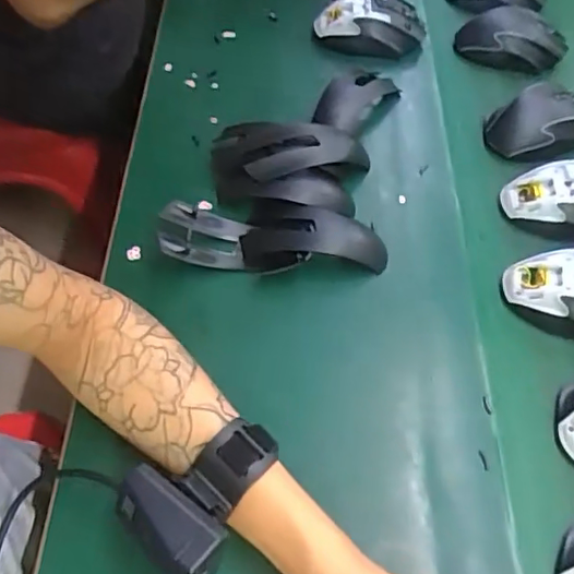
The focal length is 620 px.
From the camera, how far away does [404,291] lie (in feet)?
1.661

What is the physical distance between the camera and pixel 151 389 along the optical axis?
0.385m

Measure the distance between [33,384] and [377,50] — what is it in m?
0.918

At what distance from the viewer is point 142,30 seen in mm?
758

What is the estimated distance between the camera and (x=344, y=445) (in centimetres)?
43.3

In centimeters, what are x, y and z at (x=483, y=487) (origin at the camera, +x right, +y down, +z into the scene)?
(13.4, 13.6, 42.0)

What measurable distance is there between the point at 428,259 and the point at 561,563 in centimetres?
24.6

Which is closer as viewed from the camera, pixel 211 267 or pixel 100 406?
pixel 100 406

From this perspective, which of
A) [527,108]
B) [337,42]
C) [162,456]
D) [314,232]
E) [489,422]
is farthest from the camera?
[337,42]

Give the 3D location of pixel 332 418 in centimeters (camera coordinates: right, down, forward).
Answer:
(3.2, 9.4, 44.3)

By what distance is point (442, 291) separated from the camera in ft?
1.668

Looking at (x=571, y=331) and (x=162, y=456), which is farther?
(x=571, y=331)

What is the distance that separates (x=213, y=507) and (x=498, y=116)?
1.513ft

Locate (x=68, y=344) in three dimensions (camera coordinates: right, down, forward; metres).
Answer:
(-0.137, 0.036, 0.391)

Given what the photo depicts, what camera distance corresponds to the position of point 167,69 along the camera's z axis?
0.646m

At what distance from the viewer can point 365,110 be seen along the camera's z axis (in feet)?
1.963

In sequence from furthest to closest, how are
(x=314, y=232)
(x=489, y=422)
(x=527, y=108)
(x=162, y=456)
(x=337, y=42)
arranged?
(x=337, y=42), (x=527, y=108), (x=314, y=232), (x=489, y=422), (x=162, y=456)

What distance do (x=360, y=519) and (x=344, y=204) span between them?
0.838ft

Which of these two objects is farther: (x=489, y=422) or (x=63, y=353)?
(x=489, y=422)

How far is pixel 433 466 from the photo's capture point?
1.395 ft

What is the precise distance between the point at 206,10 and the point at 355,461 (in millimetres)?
547

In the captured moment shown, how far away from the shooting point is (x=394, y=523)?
15.88 inches

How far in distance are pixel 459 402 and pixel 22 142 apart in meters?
0.810
